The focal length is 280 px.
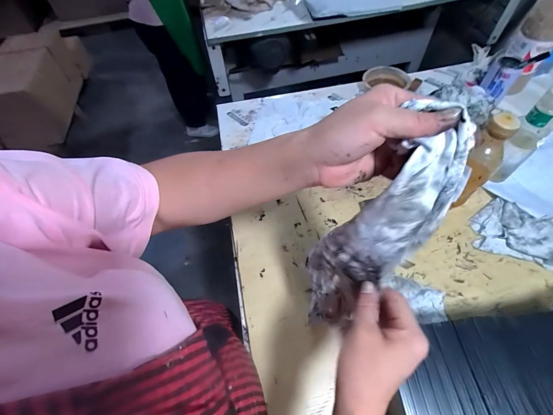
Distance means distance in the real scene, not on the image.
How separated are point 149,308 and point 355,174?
0.692 ft

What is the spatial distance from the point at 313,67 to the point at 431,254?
4.743 ft

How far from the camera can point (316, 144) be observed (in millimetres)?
230

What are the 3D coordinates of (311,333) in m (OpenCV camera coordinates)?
(0.059, 0.211, 0.466)

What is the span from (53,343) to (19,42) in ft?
8.52

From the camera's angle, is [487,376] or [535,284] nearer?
[487,376]

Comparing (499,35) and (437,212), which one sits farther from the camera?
(499,35)

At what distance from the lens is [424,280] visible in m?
0.51

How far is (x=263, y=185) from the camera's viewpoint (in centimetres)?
27.4

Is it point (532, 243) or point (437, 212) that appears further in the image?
point (532, 243)

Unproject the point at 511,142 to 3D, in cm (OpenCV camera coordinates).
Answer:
(46.1, -12.8, 54.5)

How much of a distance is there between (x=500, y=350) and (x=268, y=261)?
356mm

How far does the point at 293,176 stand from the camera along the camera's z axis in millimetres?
257

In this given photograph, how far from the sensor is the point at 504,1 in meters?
1.18

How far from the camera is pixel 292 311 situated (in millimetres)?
488

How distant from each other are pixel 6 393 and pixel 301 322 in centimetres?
39.4

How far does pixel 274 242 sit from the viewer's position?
22.05 inches

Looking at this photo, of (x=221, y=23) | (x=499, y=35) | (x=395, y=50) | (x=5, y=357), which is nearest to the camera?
(x=5, y=357)

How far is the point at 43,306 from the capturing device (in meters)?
0.17

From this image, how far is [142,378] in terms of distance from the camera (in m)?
0.19

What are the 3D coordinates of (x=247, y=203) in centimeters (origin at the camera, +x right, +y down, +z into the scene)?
(-3.1, -0.4, 29.5)

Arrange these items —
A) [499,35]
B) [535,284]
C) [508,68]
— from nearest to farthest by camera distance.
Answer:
[535,284] → [508,68] → [499,35]

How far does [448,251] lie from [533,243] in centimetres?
14.0
